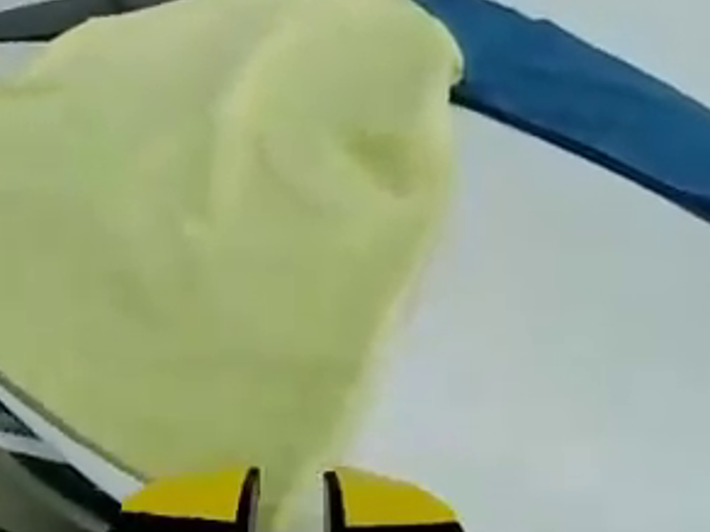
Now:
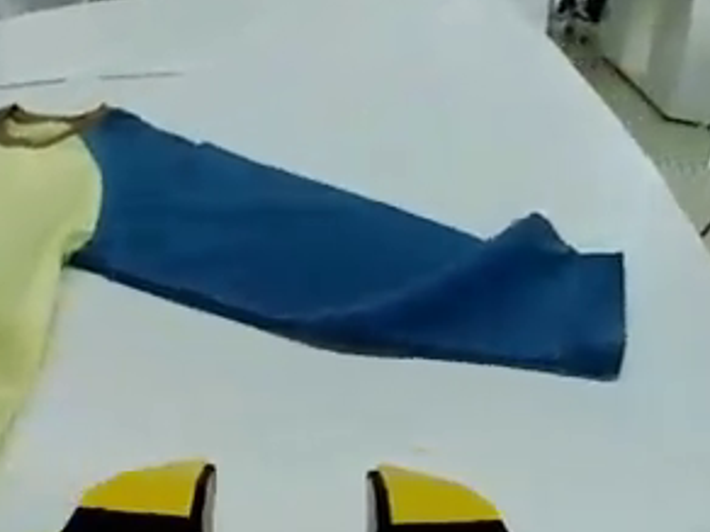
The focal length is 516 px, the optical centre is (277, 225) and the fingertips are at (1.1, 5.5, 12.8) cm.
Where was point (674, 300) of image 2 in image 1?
out of view
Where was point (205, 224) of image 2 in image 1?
[576, 90]
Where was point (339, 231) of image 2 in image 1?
[688, 128]
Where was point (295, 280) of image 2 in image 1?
[672, 158]
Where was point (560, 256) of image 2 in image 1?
out of view
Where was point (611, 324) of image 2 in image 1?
out of view
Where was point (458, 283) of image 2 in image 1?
out of view
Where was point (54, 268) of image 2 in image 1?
[444, 94]
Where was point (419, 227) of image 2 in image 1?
out of view
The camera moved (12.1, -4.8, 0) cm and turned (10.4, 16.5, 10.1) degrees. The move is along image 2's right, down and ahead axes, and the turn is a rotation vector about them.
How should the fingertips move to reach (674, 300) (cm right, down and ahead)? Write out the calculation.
Match in image 1: out of view, so can't triangulate
Depth ≈ 21.6 cm
Right of the camera ≈ 21.4 cm
Down from the camera ≈ 4.0 cm
Offset = (right, down, depth) − fingertips = (21.4, 4.0, 21.6) − (1.1, 5.5, 12.8) = (20.3, -1.5, 8.8) cm
If I closed now, would that point be between the fingertips? no
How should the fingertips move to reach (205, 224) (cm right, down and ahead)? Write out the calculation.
Match in image 1: (576, 90)
Lens distortion: too large to triangulate
Depth ≈ 30.3 cm
Right of the camera = (x − centre x) × depth ÷ focal length = (205 − 277) × 30.3 ÷ 516 = -4.2 cm
Down from the camera = (y − centre y) × depth ÷ focal length = (224 − 225) × 30.3 ÷ 516 = -0.1 cm
Offset = (right, down, depth) − fingertips = (-4.2, -0.1, 30.3) − (1.1, 5.5, 12.8) = (-5.3, -5.6, 17.5) cm
If I closed now, would that point be between the fingertips? no
